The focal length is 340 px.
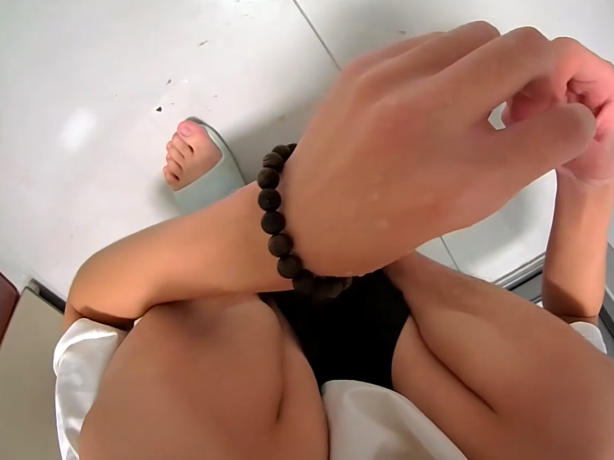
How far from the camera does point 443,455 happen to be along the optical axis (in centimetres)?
15.1

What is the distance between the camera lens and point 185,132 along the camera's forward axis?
0.40 meters

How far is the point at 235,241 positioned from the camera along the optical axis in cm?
16.8

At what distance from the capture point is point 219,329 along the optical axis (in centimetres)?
21.0

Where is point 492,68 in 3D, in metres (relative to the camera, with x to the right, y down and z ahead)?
(0.053, -0.047, 0.080)

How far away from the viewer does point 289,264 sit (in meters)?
0.14

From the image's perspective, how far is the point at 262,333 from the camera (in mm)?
226

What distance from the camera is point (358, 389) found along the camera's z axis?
0.599 feet

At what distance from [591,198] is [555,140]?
184 mm

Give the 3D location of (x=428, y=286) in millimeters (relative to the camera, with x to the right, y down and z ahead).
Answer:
(127, 62, 341)

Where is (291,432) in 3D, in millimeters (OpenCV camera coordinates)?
(-12, 105, 154)

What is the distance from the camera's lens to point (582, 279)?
26.3 cm

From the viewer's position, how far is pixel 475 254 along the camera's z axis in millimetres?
736
